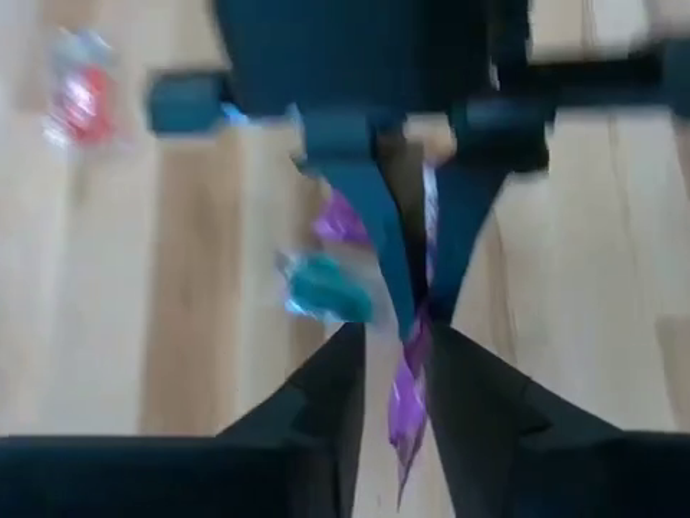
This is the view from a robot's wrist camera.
1. What's the left-right separation from the fingertips to the purple packet at (339,228) in centimetres?
1.9 cm left
